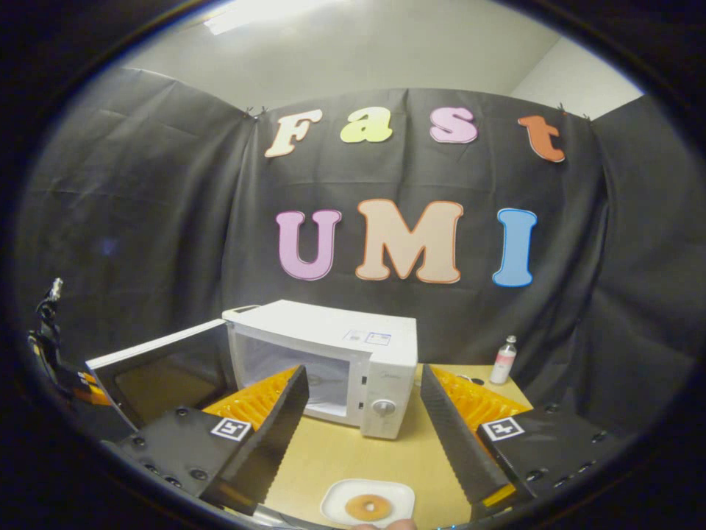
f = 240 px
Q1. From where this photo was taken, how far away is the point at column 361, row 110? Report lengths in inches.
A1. Estimated at 30.6 in.

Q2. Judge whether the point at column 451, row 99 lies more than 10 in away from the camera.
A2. Yep.

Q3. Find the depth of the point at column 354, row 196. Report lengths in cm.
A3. Depth: 81.3 cm.

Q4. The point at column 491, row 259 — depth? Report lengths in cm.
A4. Approximately 69.7 cm.

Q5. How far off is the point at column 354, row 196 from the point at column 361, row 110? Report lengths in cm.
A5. Approximately 45.1 cm.

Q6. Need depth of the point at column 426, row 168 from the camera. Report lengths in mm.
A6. Depth: 735 mm.

